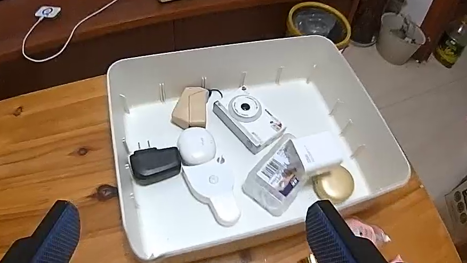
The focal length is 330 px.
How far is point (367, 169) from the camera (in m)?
0.37
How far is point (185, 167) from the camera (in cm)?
37.7
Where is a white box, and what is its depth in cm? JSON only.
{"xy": [302, 79], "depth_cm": 48.4}
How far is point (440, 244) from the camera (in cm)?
32.1
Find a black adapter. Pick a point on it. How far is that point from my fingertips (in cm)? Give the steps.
Where the fingertips would meet: at (189, 202), depth ≈ 13.1 cm
Black adapter: at (151, 165), depth ≈ 37.2 cm
Ahead = object depth − fingertip depth = 37.2 − 13.1 = 24.1 cm
Right of the fingertips ≈ -4.3 cm
Down from the fingertips ≈ 2.1 cm
Distance = √(ahead² + right² + down²) = √(24.1² + (-4.3)² + 2.1²) = 24.6 cm
